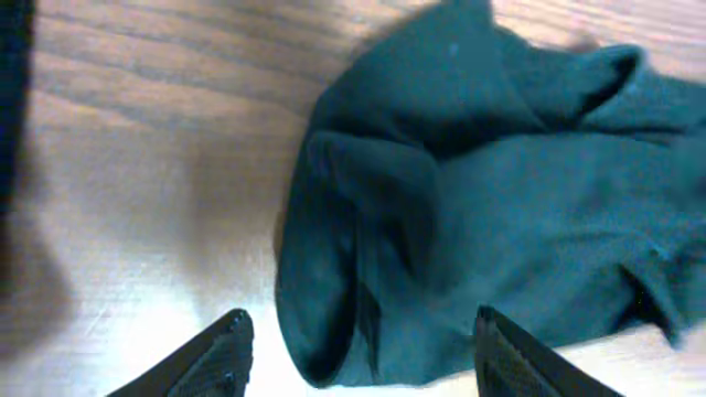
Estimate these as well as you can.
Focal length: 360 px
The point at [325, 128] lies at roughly 0.161 m from the camera.
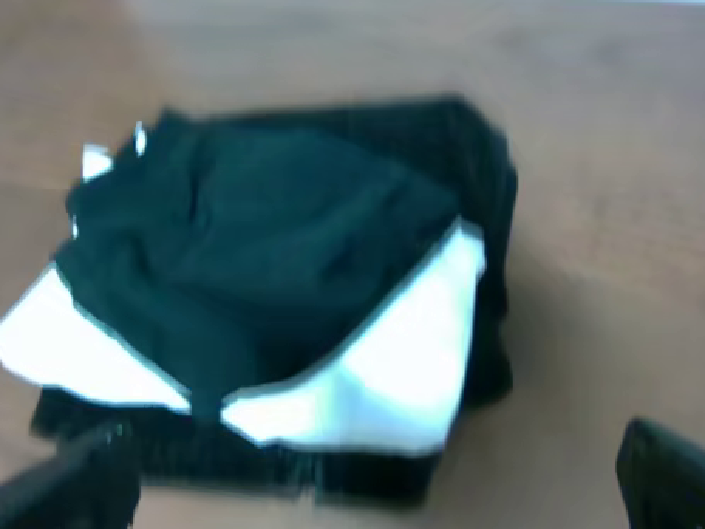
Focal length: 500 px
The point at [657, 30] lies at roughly 0.457 m from the camera.
